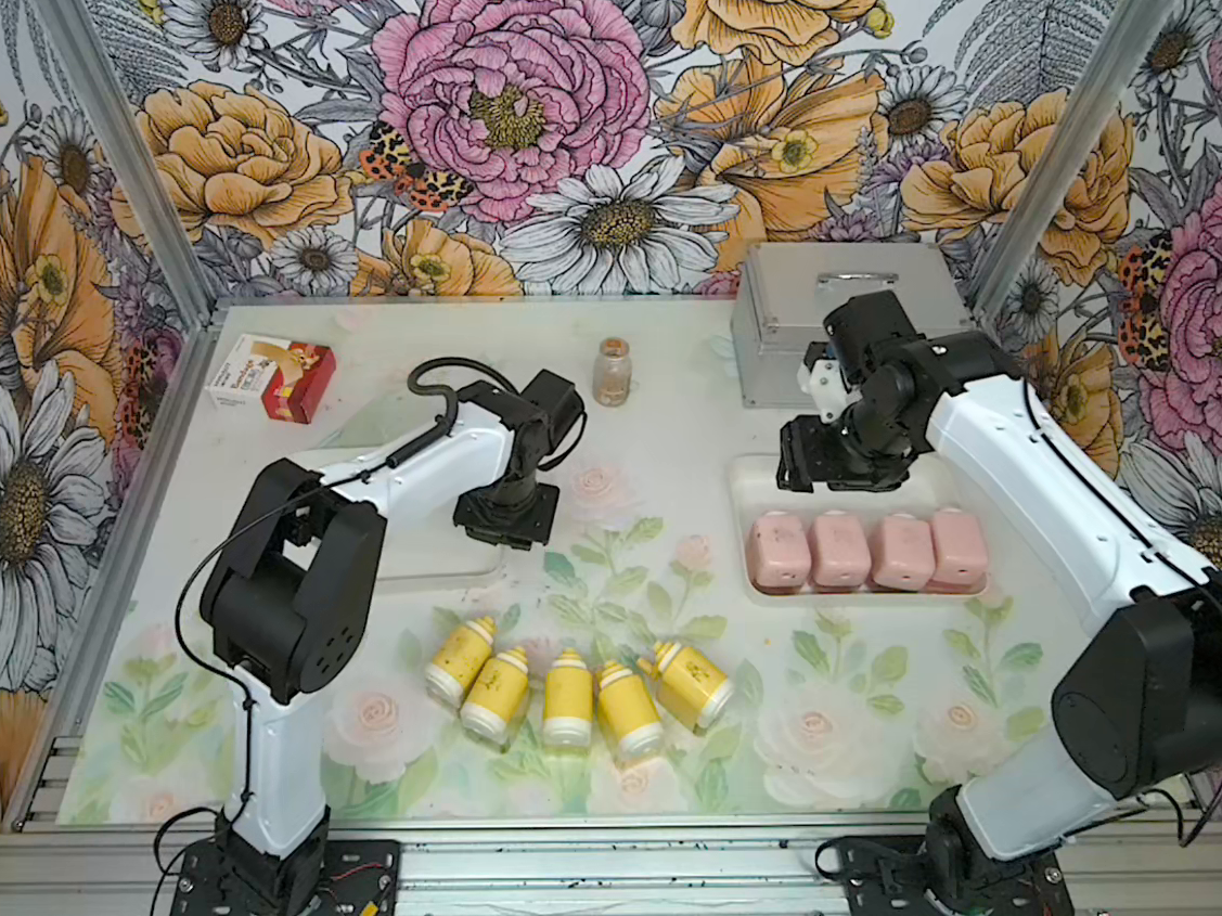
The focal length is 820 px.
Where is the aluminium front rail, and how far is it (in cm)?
(614, 880), 77.3 cm
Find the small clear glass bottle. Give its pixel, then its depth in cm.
(613, 360), 105.5 cm
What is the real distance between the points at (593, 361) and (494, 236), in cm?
25.0
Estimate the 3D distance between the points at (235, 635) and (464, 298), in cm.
80.0
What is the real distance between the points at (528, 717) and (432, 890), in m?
0.175
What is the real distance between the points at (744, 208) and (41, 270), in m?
0.868
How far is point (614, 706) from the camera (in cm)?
79.3
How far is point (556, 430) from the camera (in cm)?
80.3
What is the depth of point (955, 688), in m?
0.875
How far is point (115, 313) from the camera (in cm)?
105.1
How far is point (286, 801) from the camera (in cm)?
61.6
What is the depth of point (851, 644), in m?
0.909
